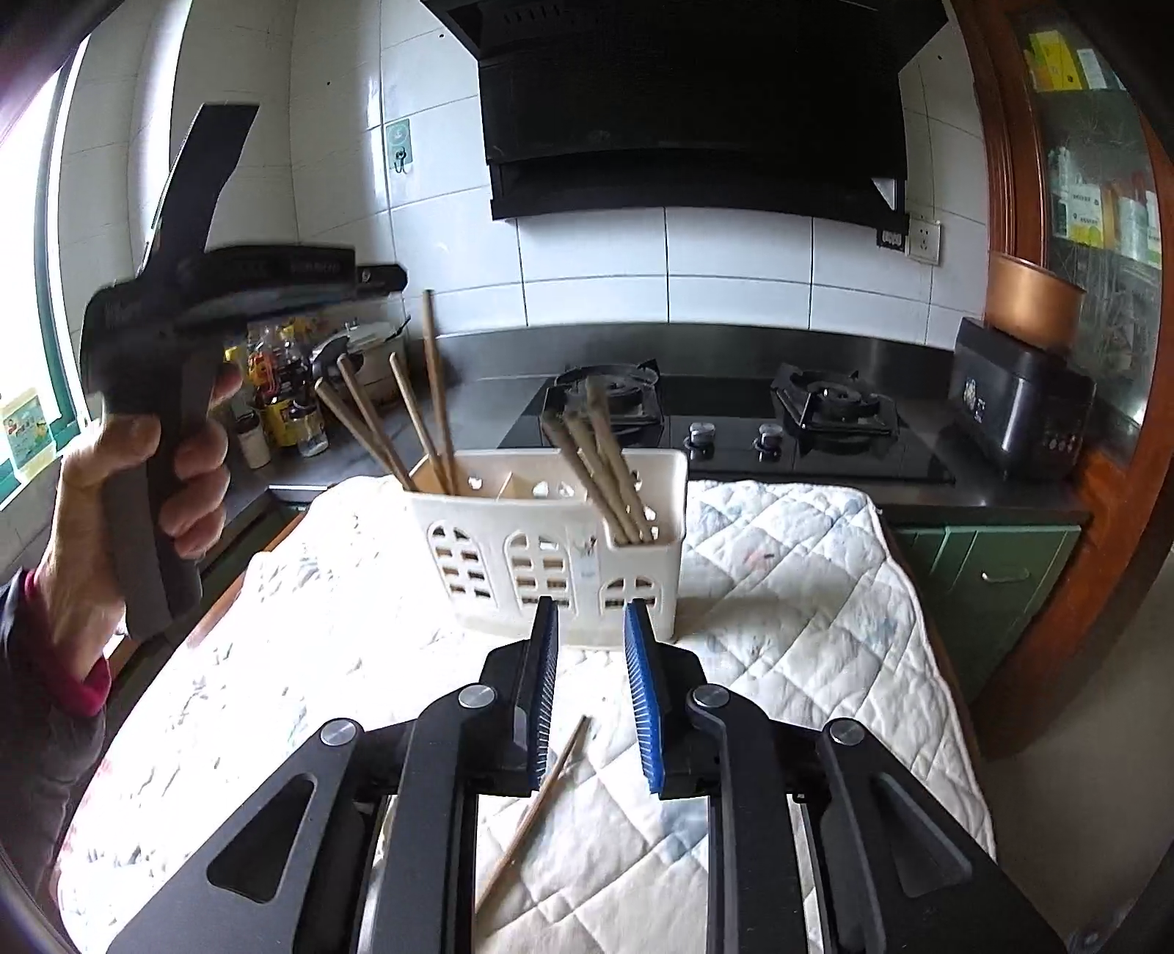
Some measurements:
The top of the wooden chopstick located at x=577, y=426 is 21.4cm above the work surface.
